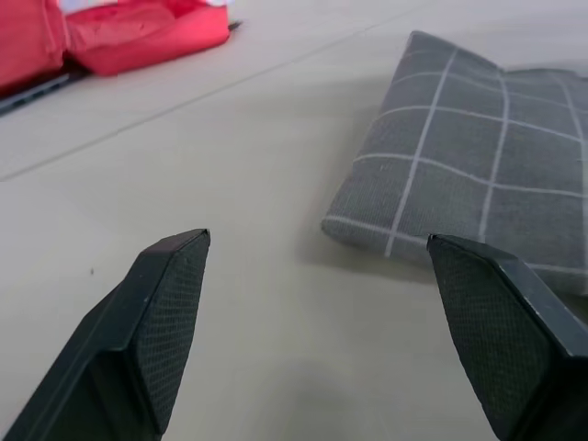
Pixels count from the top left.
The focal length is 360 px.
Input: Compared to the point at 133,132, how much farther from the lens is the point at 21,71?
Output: 0.096 metres behind.
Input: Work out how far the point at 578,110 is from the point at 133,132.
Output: My estimate is 0.299 metres.
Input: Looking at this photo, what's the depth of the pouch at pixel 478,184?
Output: It's roughly 0.153 metres from the lens.
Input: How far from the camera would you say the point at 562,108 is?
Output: It's roughly 0.190 metres from the lens.
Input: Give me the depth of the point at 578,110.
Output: Its depth is about 0.188 metres.
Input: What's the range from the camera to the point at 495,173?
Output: Its depth is about 0.157 metres.
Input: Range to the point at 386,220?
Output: It's roughly 0.141 metres from the lens.
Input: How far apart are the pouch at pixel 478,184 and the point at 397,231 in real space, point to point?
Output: Around 0.047 metres, point to point.
